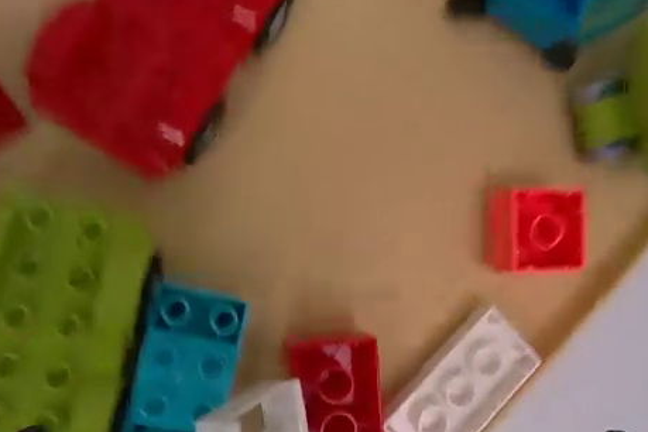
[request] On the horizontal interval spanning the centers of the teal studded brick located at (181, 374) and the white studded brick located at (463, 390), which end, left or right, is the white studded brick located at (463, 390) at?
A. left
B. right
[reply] B
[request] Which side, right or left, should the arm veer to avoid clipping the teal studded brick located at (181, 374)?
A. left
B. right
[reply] B
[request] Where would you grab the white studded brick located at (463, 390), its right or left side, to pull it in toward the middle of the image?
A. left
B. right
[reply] A
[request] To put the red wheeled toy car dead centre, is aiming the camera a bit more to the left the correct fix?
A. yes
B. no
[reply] A
